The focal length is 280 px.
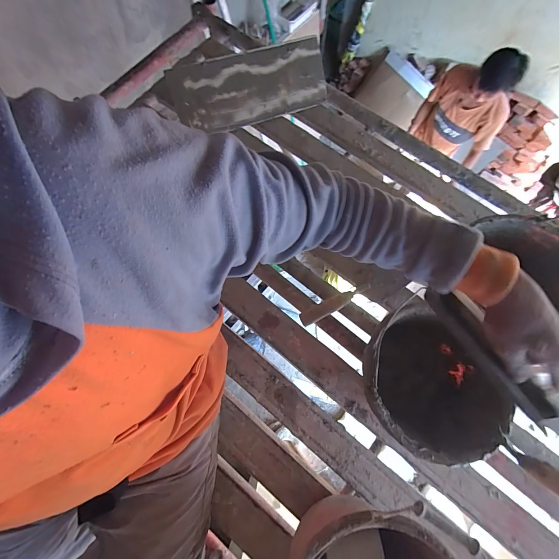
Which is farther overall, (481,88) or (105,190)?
(481,88)

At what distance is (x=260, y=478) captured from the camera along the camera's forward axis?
1.792ft

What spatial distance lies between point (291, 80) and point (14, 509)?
91.8 centimetres

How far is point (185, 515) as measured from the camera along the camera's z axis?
1.465 ft

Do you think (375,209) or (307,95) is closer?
(375,209)

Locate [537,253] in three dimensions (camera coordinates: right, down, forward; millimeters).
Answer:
(503, -51, 549)

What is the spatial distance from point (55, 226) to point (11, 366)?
66 mm

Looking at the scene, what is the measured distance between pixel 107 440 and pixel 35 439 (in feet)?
0.224

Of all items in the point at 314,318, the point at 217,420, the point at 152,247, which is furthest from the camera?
the point at 314,318

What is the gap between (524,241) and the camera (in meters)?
0.551

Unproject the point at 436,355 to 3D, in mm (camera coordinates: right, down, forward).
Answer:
(321, 155, 576)

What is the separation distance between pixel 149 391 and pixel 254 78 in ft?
2.551

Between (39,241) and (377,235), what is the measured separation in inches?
11.21

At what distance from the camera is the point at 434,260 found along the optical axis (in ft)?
0.974

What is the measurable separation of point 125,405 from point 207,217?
0.504 feet

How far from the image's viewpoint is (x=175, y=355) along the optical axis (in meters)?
0.233

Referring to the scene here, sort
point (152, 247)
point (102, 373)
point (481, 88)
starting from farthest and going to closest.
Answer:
point (481, 88)
point (102, 373)
point (152, 247)

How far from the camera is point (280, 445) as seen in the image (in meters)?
0.566

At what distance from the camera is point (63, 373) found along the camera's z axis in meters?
0.151

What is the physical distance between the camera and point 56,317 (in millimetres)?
114

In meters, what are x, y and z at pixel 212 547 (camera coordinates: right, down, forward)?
(-0.125, 0.500, 0.525)

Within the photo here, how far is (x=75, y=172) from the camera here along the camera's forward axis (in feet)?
0.398

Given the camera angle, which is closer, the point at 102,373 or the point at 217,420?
the point at 102,373
